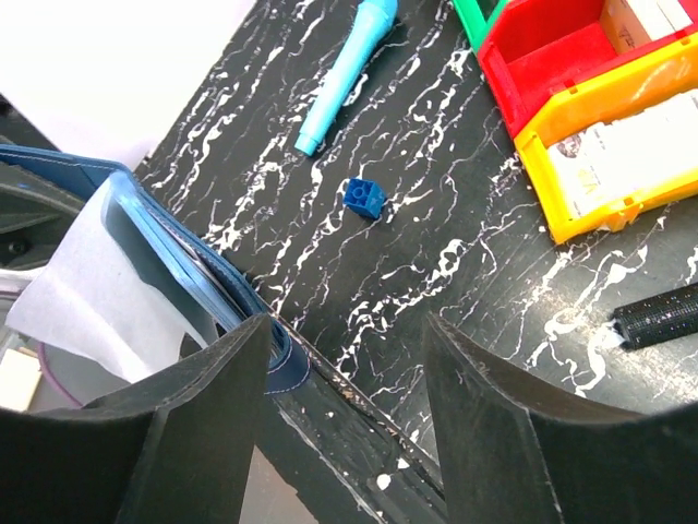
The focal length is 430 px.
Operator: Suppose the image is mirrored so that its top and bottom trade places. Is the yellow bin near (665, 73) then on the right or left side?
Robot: Right
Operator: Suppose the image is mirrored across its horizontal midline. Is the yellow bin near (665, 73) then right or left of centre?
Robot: Right
